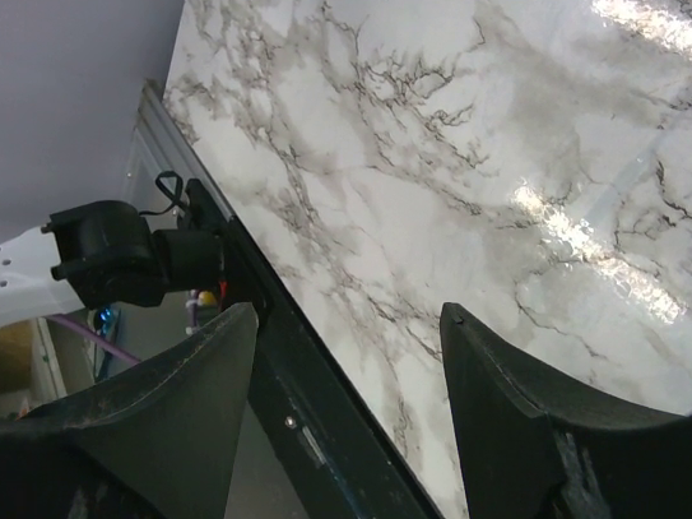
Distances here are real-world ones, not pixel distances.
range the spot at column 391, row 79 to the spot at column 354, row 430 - 25.8 cm
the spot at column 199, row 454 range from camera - 10.2 cm
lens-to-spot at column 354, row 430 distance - 38.5 cm
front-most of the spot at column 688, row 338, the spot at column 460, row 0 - the spot at column 688, row 338
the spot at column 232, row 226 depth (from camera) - 50.8 cm
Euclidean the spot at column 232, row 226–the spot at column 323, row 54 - 20.1 cm
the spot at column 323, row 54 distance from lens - 38.2 cm
